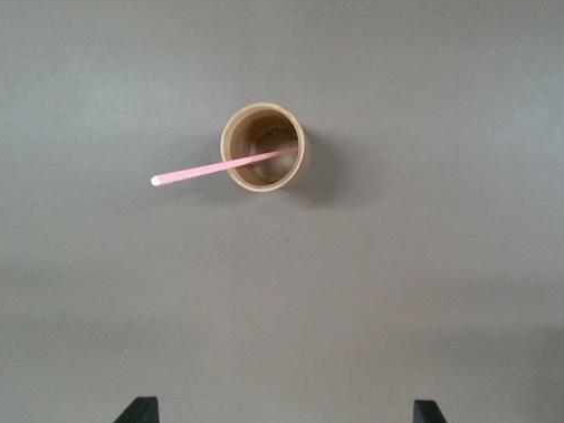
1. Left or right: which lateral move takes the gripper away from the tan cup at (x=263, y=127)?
right
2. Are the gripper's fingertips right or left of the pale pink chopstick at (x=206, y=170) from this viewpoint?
right
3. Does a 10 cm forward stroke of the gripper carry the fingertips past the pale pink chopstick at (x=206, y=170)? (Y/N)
N
